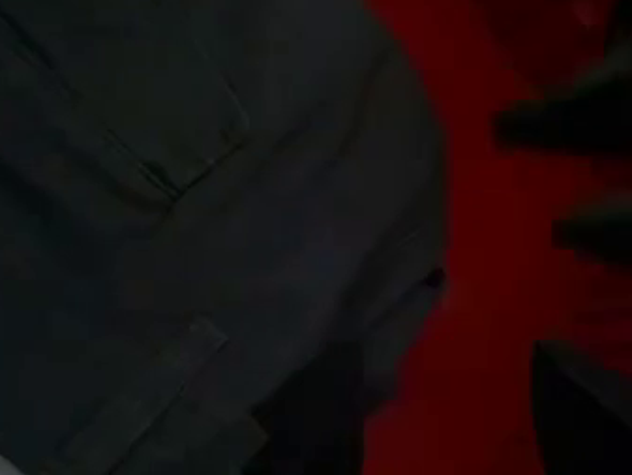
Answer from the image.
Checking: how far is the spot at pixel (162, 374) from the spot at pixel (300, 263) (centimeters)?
6.7 centimeters.

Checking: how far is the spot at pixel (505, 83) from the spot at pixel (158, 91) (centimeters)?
24.5 centimeters.

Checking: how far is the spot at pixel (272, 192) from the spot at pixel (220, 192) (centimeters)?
2.1 centimeters.

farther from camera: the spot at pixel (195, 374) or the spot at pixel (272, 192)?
The spot at pixel (272, 192).

